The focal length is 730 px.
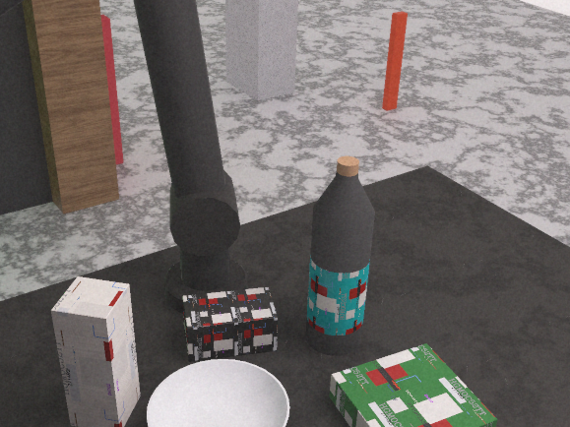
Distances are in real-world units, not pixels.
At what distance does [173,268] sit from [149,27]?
43.2cm

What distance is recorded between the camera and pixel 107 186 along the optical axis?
9.284ft

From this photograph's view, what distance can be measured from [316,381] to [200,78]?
464 millimetres

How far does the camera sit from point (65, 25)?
8.092 ft

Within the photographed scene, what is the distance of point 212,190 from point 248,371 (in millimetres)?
273

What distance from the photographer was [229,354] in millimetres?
1104

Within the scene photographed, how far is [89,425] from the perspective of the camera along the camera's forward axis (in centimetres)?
97.8

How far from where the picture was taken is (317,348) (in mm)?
1119

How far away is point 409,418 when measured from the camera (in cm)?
94.7

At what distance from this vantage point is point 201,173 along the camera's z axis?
108.1 cm

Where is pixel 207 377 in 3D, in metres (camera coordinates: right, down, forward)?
(-0.108, 0.229, 1.028)

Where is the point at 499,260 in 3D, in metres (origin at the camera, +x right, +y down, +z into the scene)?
(0.403, 0.088, 1.352)

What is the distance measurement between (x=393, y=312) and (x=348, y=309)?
16.4cm

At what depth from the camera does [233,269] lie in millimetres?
1244

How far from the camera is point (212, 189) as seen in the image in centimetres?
110.2

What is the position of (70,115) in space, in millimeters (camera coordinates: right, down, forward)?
(-751, -343, 2617)

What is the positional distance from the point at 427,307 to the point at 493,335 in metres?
0.119
